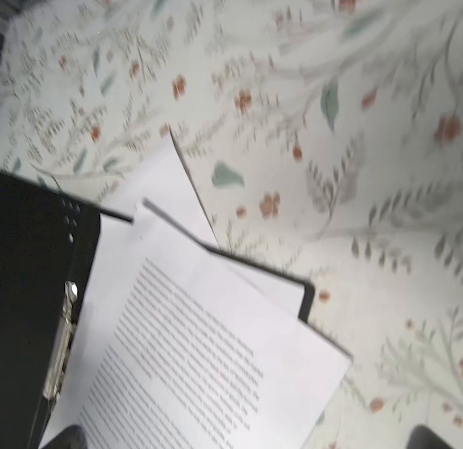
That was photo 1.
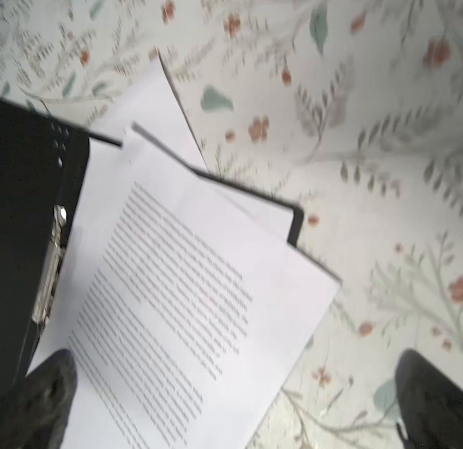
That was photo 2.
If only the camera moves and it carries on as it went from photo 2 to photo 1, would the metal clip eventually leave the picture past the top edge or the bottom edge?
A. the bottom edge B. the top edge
A
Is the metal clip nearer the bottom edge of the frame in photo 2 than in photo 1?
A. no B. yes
A
